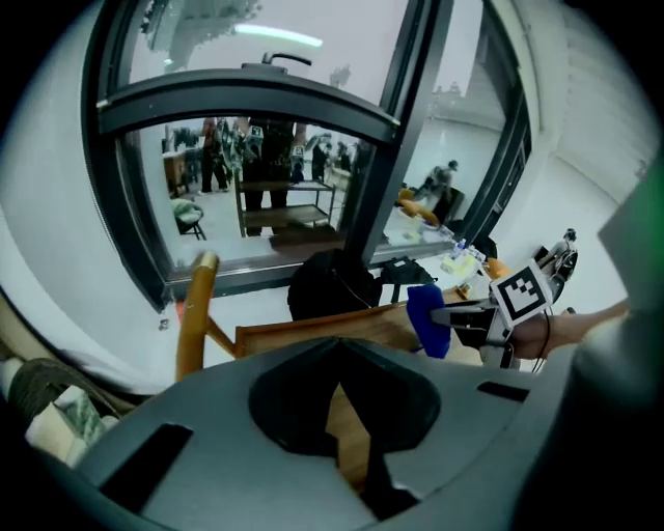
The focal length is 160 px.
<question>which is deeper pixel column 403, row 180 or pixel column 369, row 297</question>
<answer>Between pixel column 403, row 180 and pixel column 369, row 297, the object deeper in the scene is pixel column 369, row 297.</answer>
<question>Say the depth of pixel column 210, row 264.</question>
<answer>The camera sees pixel column 210, row 264 at a depth of 7 in.</answer>
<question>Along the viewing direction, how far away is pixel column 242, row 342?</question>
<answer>Pixel column 242, row 342 sits 9 in from the camera.</answer>
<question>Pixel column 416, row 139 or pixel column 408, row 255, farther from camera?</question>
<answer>When pixel column 416, row 139 and pixel column 408, row 255 are compared by camera distance, the farther is pixel column 408, row 255.</answer>
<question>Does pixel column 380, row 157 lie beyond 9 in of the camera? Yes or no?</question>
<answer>Yes.</answer>
